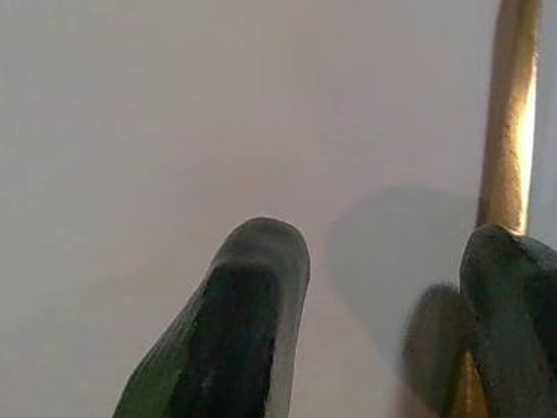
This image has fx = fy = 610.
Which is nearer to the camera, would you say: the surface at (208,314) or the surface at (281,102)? the surface at (208,314)
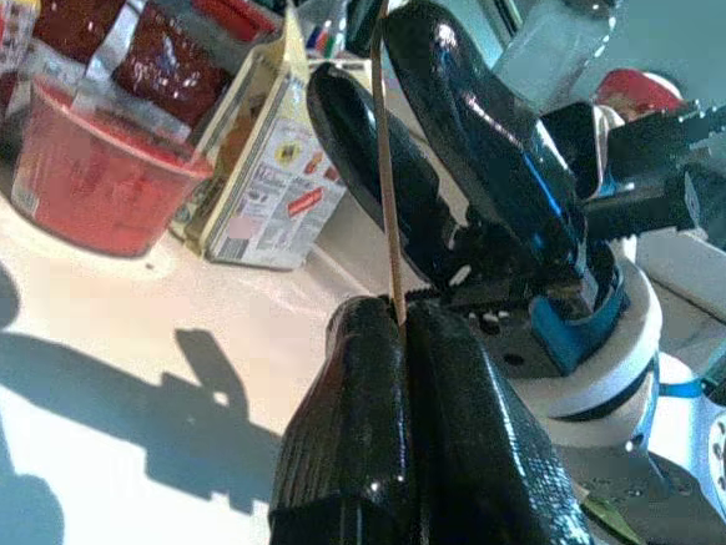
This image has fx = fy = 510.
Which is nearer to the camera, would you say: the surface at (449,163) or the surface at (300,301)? the surface at (449,163)
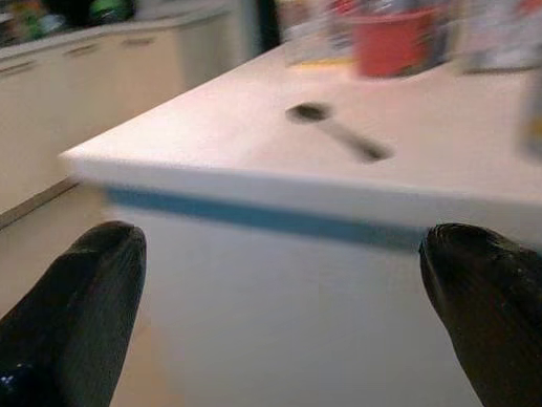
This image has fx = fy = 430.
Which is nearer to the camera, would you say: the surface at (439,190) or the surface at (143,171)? the surface at (439,190)
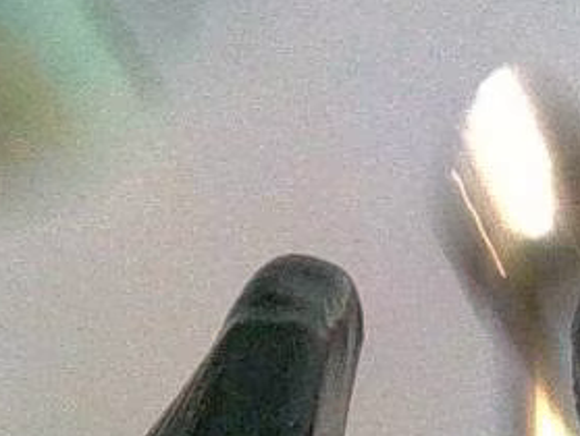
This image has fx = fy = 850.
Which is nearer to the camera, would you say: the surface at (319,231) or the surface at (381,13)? the surface at (319,231)
